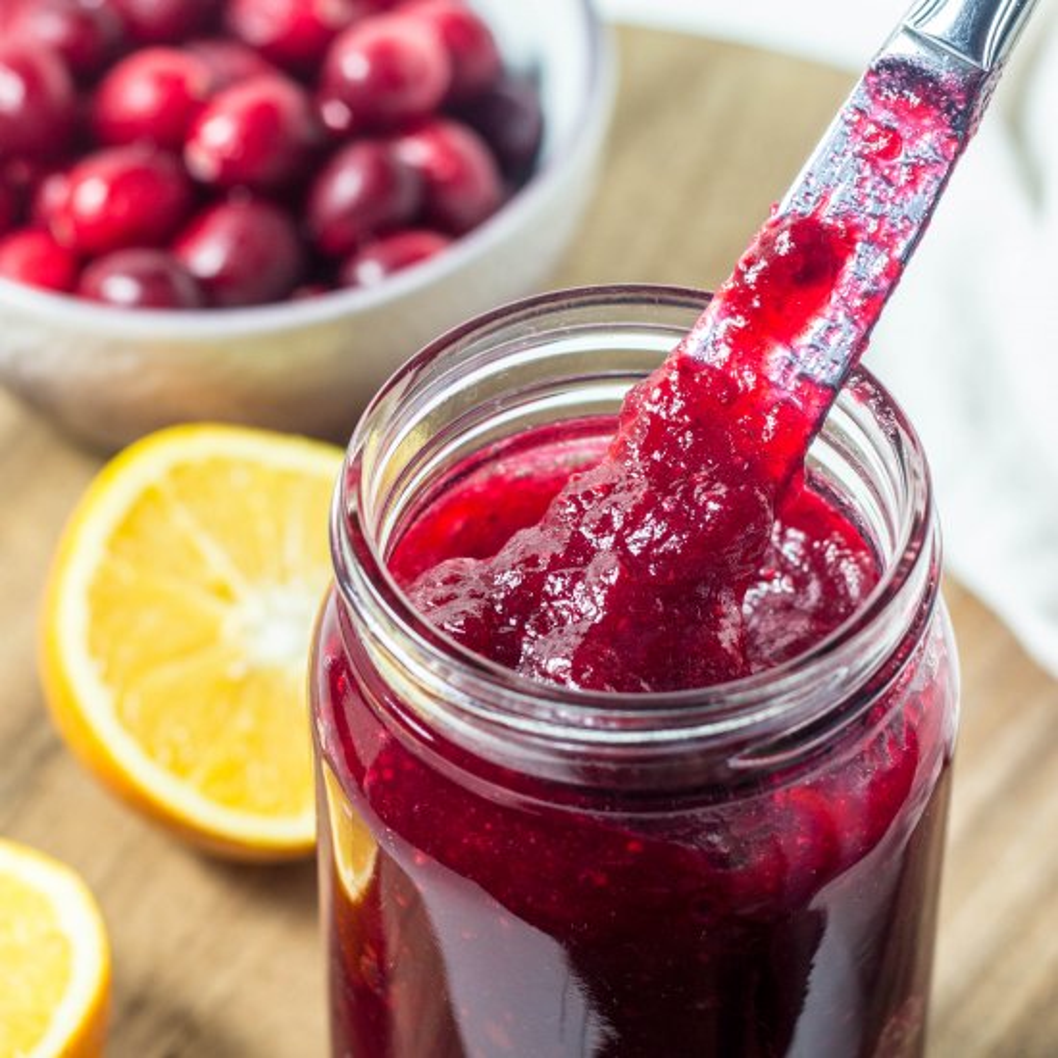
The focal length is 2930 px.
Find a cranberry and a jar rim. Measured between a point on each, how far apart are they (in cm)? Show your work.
Cranberry: pixel (122, 201), depth ~ 44.5 cm
Jar rim: pixel (649, 705), depth ~ 27.2 cm
Difference across the image ~ 9.9 cm
Depth difference = 44.5 - 27.2 = 17.3 cm
Straight-line distance = sqrt(difference across the image**2 + depth difference**2) = sqrt(9.9**2 + 17.3**2) = 19.9 cm
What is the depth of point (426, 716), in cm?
28.4
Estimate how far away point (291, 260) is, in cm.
44.9
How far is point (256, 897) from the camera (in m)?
0.401
